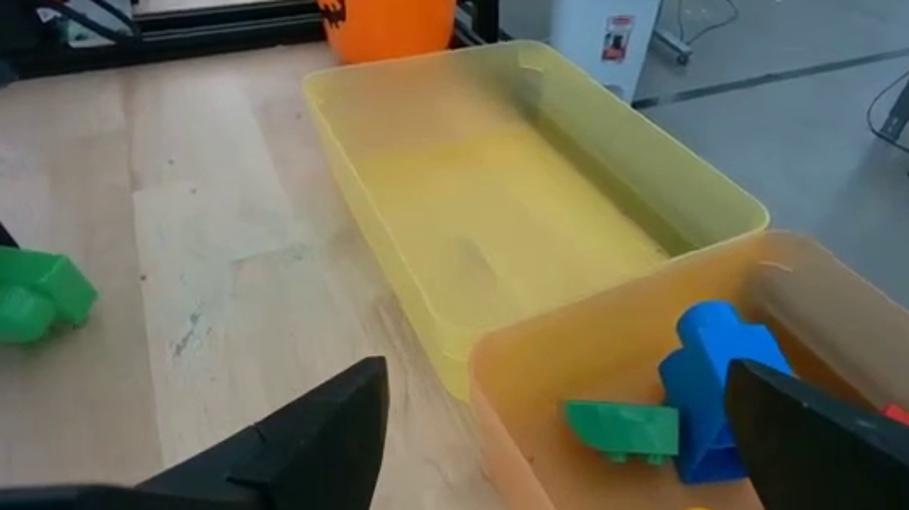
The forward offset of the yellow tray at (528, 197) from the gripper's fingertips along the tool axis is 0.290 metres.
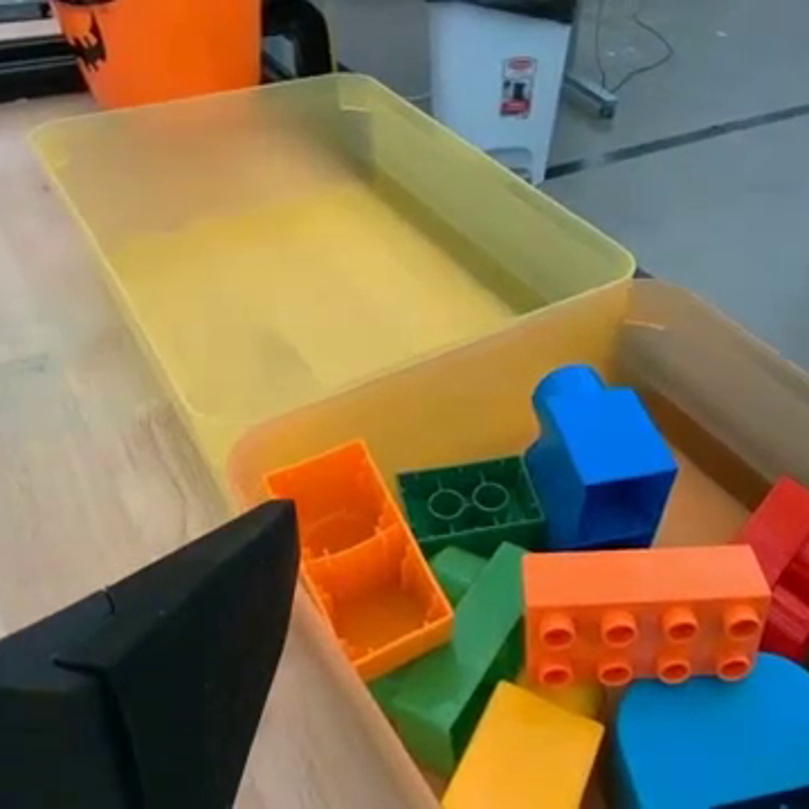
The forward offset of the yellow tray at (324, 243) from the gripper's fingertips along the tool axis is 0.324 metres.
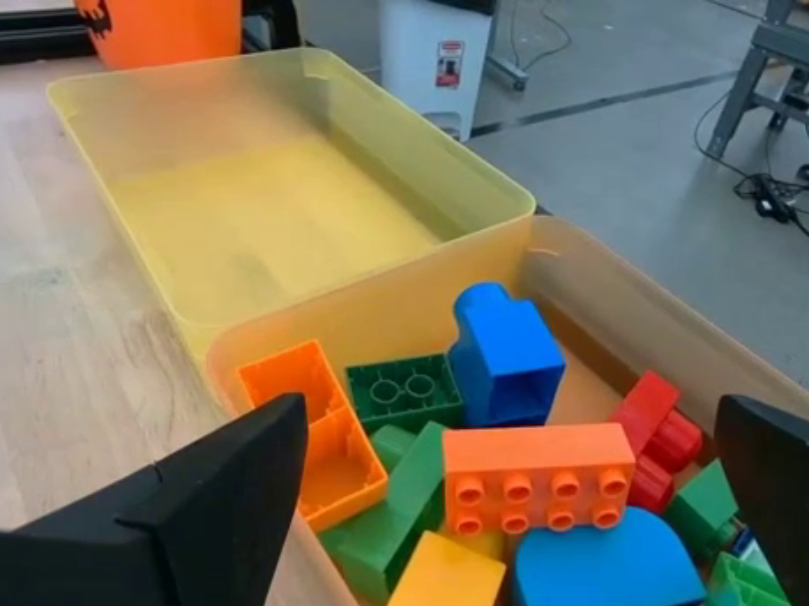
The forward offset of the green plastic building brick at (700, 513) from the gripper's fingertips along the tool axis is 0.087 metres.
